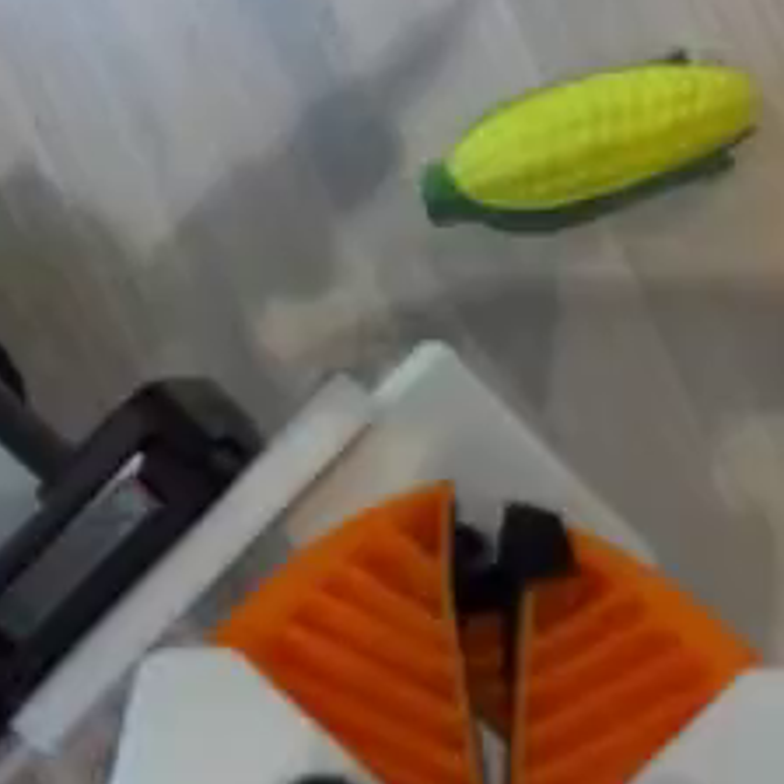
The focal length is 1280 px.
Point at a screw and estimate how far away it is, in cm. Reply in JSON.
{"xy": [530, 547], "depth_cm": 18.0}
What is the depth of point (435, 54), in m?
0.362
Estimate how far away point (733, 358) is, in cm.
36.8
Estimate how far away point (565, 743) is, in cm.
15.6
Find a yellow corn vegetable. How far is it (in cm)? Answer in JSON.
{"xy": [600, 134], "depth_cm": 33.2}
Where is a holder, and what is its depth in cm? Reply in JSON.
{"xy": [400, 418], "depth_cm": 19.7}
